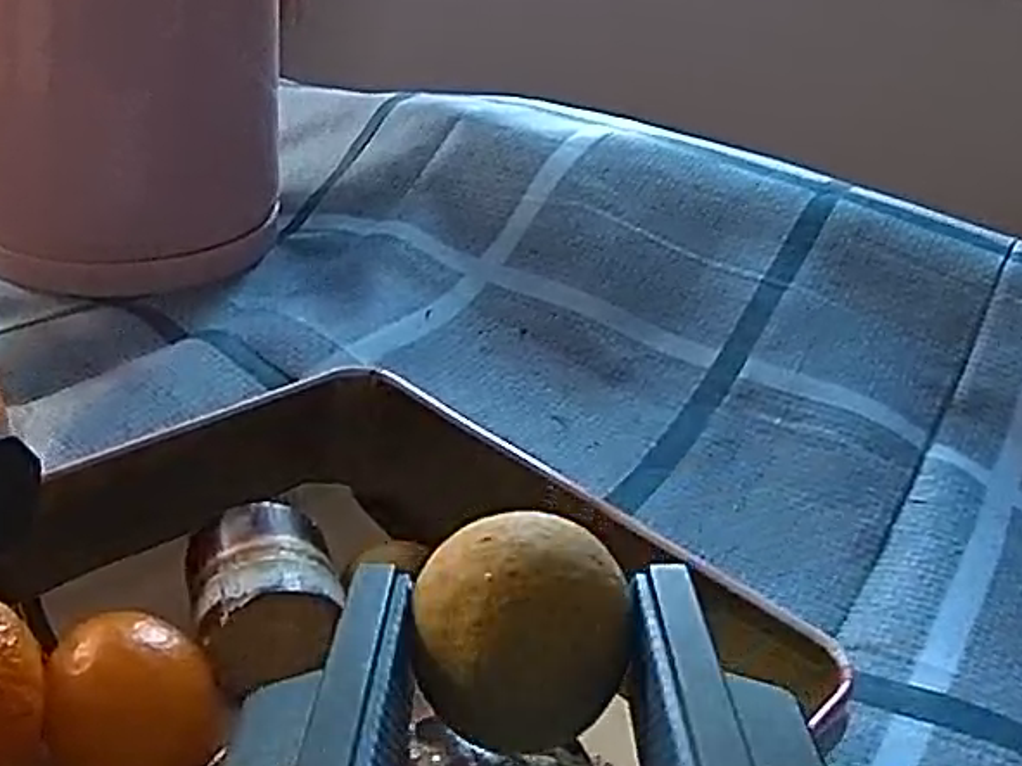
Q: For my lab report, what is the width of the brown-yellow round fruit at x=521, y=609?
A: 23 millimetres
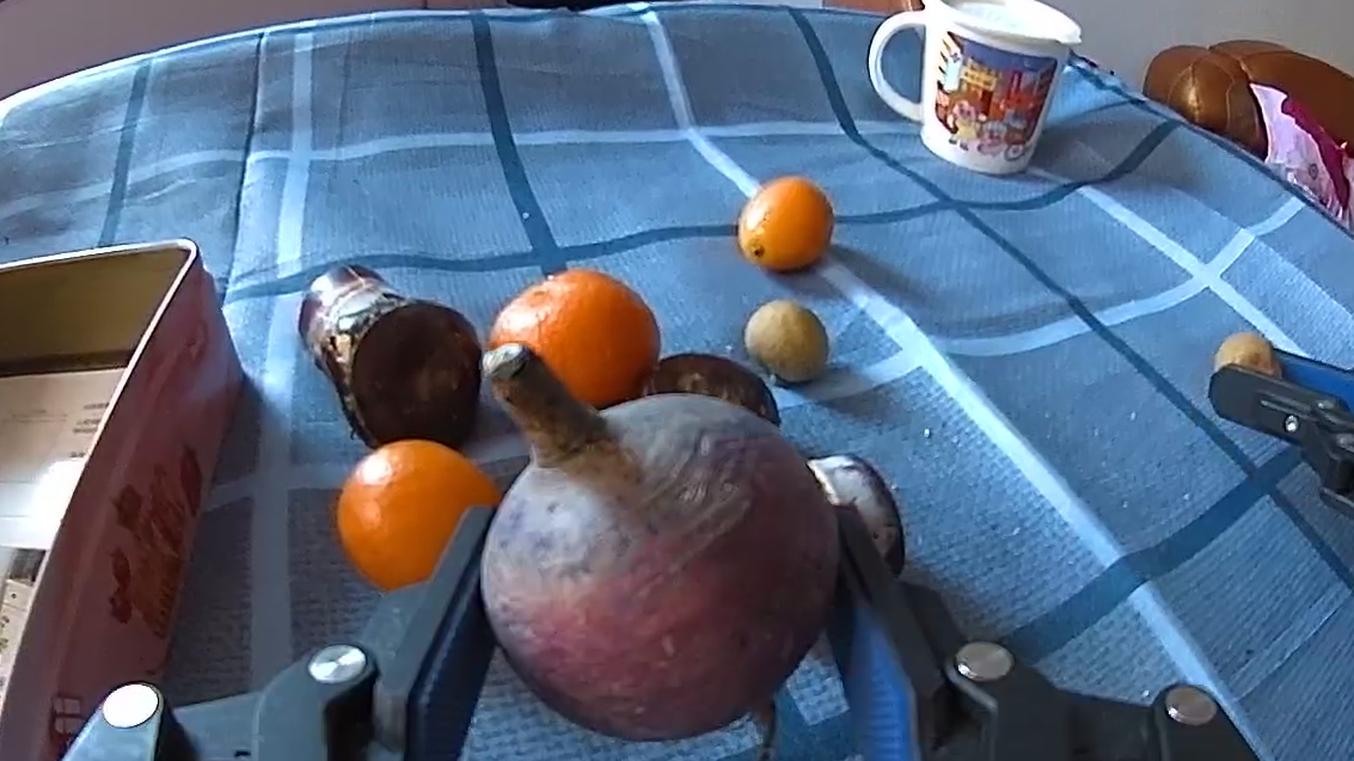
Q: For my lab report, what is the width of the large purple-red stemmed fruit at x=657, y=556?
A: 46 millimetres
